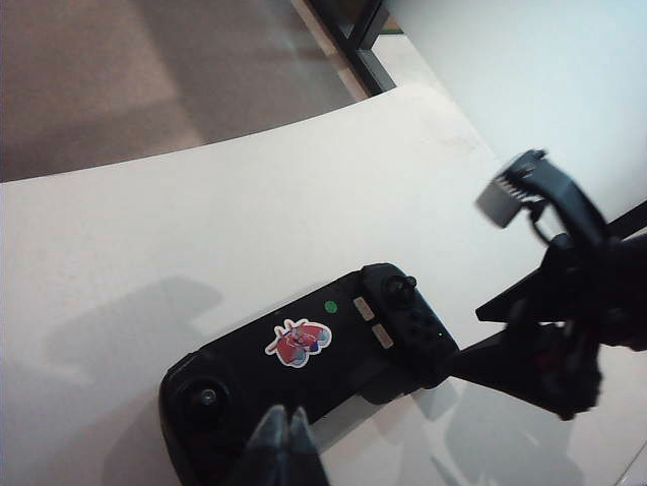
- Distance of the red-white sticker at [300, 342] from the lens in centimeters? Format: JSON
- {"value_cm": 33}
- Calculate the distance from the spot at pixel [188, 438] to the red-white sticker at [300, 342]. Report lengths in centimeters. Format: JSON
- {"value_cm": 10}
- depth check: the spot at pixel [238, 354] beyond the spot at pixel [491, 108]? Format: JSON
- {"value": false}
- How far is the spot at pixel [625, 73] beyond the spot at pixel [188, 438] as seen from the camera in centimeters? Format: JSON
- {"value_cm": 69}
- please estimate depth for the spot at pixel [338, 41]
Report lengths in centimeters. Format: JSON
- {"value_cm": 169}
